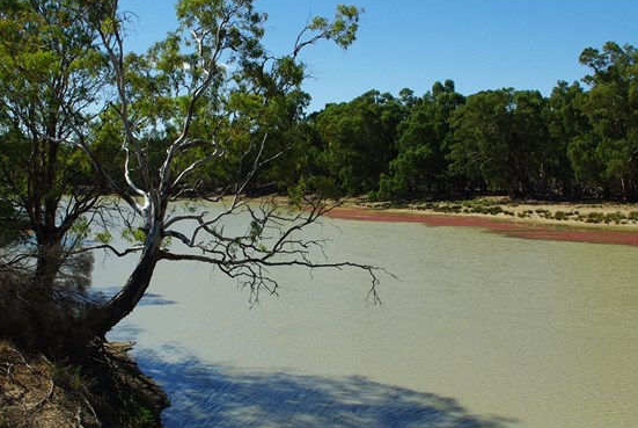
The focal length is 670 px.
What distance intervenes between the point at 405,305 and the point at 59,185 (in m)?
10.8

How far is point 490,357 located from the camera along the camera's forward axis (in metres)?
14.7

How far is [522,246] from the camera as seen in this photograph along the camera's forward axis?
35180 mm

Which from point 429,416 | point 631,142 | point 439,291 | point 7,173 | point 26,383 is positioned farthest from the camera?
point 631,142

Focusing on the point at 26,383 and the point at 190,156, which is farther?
the point at 190,156

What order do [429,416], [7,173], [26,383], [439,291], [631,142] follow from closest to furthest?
[26,383], [429,416], [7,173], [439,291], [631,142]

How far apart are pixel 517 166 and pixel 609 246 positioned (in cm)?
2884

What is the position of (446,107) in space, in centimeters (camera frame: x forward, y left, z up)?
(7188, -1350, 1129)

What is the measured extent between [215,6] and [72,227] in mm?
5641

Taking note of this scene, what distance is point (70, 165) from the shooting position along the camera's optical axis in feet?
46.8

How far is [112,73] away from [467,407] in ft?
28.5

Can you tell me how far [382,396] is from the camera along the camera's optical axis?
1228 centimetres

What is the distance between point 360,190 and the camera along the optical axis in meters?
75.2

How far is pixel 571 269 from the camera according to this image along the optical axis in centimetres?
2696

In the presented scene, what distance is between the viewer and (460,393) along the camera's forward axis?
1239 cm

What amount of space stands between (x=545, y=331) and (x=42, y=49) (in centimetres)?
1323

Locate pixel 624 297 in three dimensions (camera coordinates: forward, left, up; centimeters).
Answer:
(2148, -970, -265)

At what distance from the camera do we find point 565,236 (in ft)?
130

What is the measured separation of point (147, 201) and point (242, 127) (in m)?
1.99

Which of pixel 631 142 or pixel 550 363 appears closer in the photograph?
pixel 550 363

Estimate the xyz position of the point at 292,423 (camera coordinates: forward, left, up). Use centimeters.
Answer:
(1099, 44, -344)

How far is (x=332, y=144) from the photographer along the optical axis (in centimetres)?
1217

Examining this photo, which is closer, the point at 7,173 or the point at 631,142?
the point at 7,173
